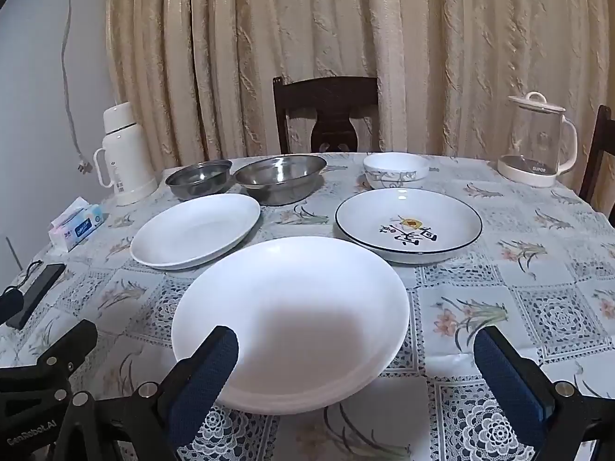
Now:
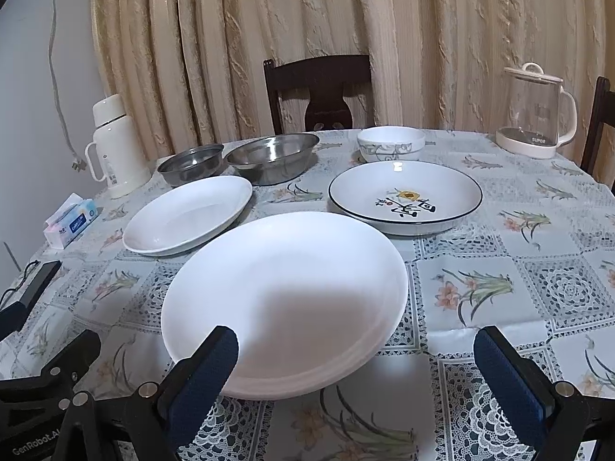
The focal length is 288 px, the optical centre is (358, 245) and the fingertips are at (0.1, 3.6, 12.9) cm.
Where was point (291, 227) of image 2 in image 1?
[297, 251]
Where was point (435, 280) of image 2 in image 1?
[435, 307]
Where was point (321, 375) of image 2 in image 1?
[324, 394]
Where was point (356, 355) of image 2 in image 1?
[358, 377]
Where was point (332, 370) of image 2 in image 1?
[335, 390]
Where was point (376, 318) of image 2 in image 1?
[377, 343]
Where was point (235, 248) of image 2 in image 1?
[242, 270]
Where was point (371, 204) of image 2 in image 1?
[375, 231]
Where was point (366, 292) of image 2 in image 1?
[367, 317]
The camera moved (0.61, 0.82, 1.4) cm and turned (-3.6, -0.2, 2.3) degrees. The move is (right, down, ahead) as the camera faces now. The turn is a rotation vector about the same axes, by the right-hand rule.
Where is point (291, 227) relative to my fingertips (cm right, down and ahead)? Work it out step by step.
In image 1: (297, 251)
Lens distortion: small
Corrected for the turn = (297, 251) rotated by (3.6, 0.2, -2.3) degrees = (298, 235)
Disparity in y = 235 - 227 = 8 px, too small to triangulate
Depth by eye: about 28.9 cm
Right of the camera: about -6.9 cm
Down from the camera: about -1.8 cm
Offset = (right, down, depth) - fingertips = (-6.9, -1.8, 28.9) - (0.1, 3.6, 12.9) = (-7.0, -5.4, 16.0) cm
Would the fingertips close on that exact spot? no
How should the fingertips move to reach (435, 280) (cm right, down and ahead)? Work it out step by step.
In image 1: (435, 307)
Lens distortion: small
Corrected for the turn = (435, 307) rotated by (3.6, 0.2, -2.3) degrees = (437, 285)
Disparity in y = 285 - 280 = 5 px, too small to triangulate
Depth by eye: about 24.7 cm
Right of the camera: about 6.9 cm
Down from the camera: about 3.1 cm
Offset = (right, down, depth) - fingertips = (6.9, 3.1, 24.7) - (0.1, 3.6, 12.9) = (6.8, -0.5, 11.8) cm
Would the fingertips close on that exact spot? no
